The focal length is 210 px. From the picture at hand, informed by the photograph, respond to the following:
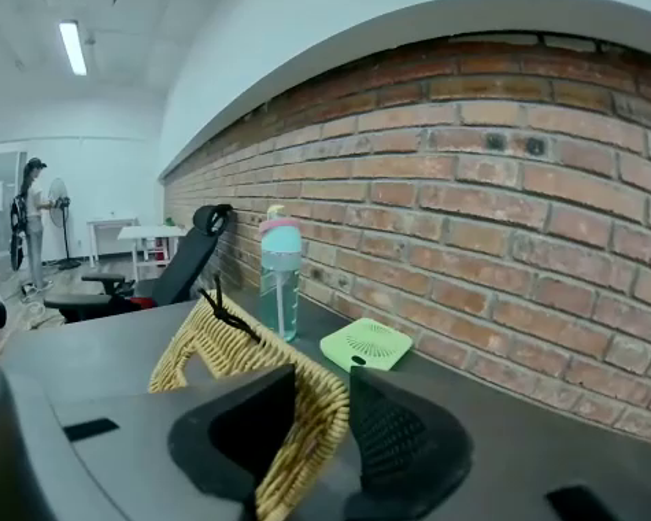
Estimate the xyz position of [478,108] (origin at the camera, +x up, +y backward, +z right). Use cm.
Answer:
(28.4, -28.4, 28.5)

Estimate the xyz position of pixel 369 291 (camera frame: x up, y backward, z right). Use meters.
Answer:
(-0.074, -0.491, 0.106)

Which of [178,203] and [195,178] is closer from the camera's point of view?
[195,178]

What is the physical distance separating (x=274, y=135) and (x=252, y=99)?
0.165 meters

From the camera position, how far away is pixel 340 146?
51.0 centimetres

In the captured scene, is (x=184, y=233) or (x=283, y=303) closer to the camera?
(x=283, y=303)

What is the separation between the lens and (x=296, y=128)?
617 millimetres

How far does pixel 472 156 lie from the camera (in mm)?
312

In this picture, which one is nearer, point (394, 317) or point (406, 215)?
point (406, 215)

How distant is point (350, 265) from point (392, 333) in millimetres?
198

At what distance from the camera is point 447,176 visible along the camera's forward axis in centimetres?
34.8

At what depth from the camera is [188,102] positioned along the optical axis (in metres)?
1.243

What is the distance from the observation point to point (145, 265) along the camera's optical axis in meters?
1.423

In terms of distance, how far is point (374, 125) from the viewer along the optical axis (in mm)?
437

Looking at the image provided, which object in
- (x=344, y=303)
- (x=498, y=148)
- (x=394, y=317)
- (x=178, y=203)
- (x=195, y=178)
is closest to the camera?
(x=498, y=148)

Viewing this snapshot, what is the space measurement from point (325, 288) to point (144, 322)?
47.7 cm

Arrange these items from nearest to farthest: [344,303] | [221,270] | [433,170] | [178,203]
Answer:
[433,170], [344,303], [221,270], [178,203]

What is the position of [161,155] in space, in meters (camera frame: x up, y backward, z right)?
(1.667, -2.560, -2.581)

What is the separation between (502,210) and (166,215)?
3.916 metres

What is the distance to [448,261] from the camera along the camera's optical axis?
364 millimetres

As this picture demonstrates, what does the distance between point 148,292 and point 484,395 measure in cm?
174.5

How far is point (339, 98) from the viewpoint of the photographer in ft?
1.614

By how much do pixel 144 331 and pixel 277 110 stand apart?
820mm
